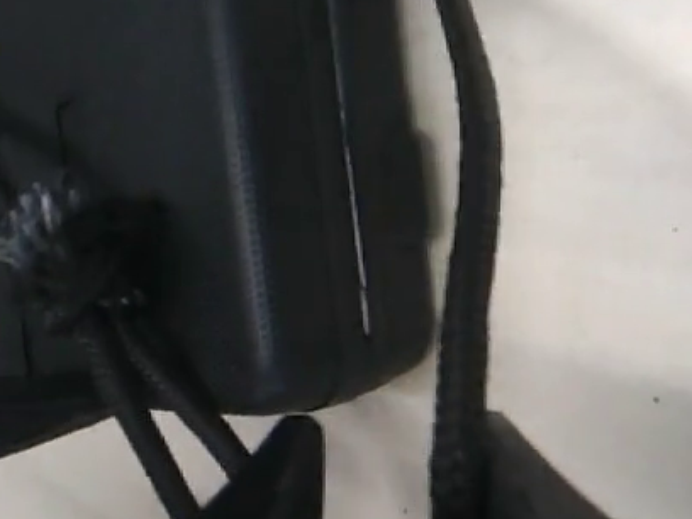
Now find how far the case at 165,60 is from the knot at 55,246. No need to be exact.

2 inches.

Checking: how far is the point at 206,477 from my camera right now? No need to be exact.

11 inches.

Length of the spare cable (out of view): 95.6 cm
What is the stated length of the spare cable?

The stated length of the spare cable is 95.6 cm.

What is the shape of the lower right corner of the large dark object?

The corner is rounded.

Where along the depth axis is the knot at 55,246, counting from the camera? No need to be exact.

7 inches.

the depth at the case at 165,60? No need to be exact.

7 inches.

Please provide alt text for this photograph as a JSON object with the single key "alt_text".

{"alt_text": "Close view of a dark case with knotted black cords on a pale surface, with dark gripper tips at the bottom edge."}

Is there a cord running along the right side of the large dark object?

Yes, there is.

